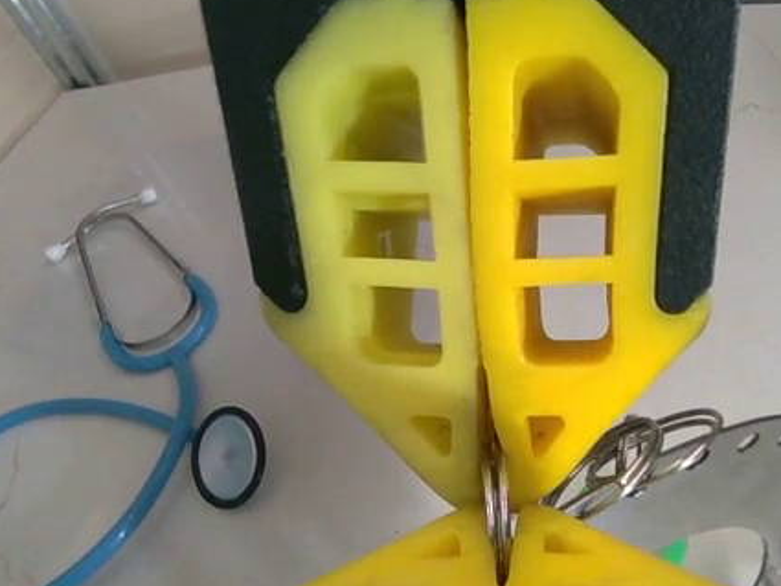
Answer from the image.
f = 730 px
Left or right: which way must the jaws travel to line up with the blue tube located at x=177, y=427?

The blue tube located at x=177, y=427? left.

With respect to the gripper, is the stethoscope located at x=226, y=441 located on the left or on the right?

Left, I think.

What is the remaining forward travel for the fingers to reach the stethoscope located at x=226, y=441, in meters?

It's 0.204 m.

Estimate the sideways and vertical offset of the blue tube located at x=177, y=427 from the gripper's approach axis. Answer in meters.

Aligning the claw with the blue tube located at x=177, y=427 in the gripper's frame takes 0.161 m to the left and 0.148 m down.

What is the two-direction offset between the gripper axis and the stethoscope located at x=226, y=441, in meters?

Move the gripper 0.130 m to the left and 0.145 m down.

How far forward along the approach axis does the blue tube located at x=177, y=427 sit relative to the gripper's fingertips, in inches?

8.6 in from the fingertips.

